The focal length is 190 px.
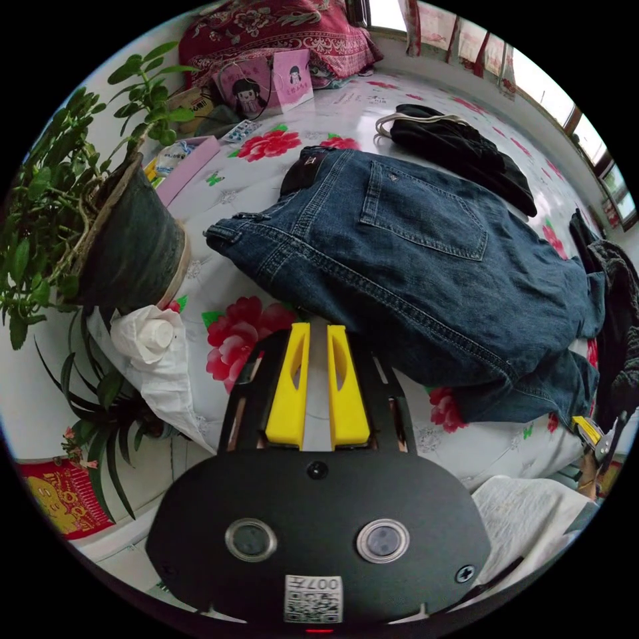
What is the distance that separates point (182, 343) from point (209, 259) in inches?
4.43

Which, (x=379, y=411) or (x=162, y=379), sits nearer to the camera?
(x=379, y=411)

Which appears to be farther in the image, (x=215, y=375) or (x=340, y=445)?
(x=215, y=375)

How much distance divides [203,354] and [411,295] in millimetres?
219

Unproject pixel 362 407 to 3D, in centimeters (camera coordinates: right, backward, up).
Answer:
(1.7, -7.1, -3.3)

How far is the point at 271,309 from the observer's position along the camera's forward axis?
195mm

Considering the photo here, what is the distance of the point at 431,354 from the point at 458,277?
82 mm

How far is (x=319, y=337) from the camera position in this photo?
0.185m

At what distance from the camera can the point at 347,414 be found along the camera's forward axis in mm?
68

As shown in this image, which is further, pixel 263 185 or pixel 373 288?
pixel 263 185

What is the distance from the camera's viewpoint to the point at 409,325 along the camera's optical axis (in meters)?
0.126

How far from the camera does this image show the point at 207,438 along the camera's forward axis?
0.172 m

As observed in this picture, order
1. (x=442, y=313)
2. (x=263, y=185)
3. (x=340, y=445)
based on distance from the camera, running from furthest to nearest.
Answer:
(x=263, y=185) → (x=442, y=313) → (x=340, y=445)

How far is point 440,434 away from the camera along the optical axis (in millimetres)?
158

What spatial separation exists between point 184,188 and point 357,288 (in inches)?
15.45

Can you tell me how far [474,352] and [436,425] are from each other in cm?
9.7

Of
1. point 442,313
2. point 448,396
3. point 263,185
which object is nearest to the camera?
point 442,313

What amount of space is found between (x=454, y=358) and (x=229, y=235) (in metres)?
0.204

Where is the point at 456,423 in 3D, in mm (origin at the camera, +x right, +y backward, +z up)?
(150, -159, -109)

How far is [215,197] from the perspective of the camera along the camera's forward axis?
22.9 centimetres

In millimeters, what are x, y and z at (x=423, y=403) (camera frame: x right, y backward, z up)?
(105, -167, -81)

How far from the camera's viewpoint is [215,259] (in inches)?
8.27

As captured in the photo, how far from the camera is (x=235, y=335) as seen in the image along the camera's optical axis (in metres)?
0.193
